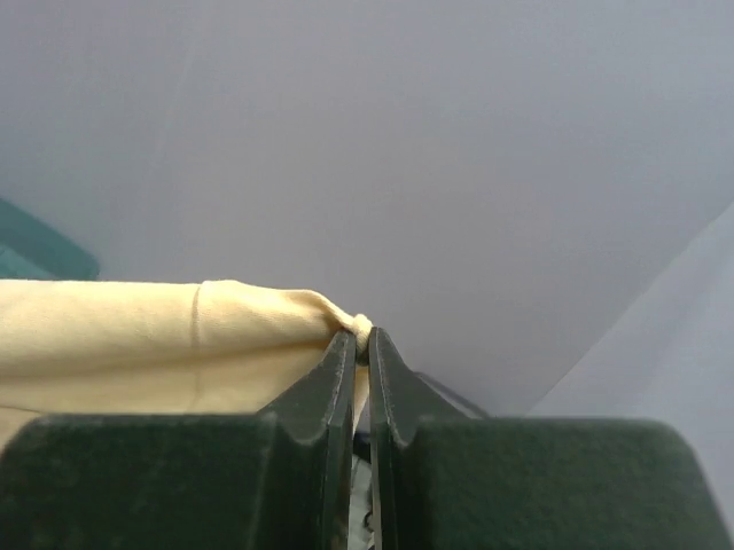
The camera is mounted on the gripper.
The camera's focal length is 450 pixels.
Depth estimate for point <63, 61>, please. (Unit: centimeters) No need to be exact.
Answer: Depth: 79 centimeters.
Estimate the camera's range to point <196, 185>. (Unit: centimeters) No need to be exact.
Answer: Roughly 81 centimeters from the viewpoint.
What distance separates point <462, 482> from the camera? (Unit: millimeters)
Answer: 31 millimeters or so.
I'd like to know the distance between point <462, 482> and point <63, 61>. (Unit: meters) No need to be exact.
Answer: 1.01 meters or so.
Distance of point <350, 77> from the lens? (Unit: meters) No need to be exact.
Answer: 0.69 meters.
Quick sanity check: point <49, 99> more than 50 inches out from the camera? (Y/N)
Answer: N
